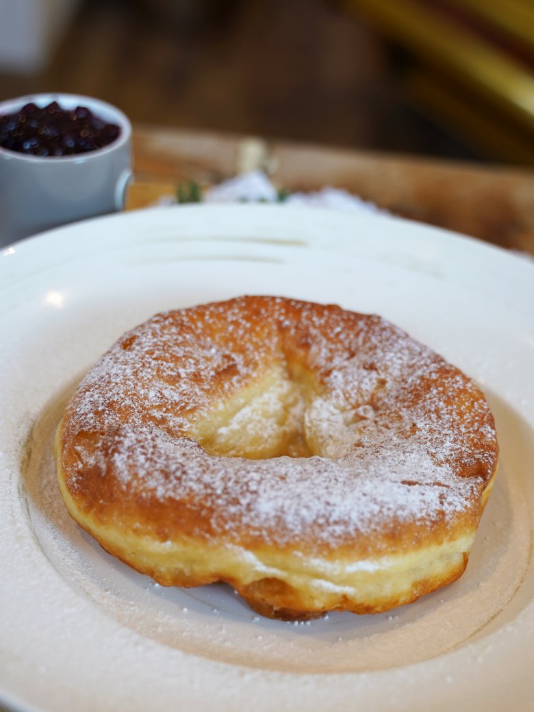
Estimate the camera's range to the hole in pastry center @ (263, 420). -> 0.361 metres.
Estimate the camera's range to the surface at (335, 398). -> 0.355 metres.
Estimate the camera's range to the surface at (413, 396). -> 0.349 metres.
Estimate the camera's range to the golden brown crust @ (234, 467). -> 0.316 metres.
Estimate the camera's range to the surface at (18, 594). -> 0.294 metres.
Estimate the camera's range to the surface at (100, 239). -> 0.420 metres.
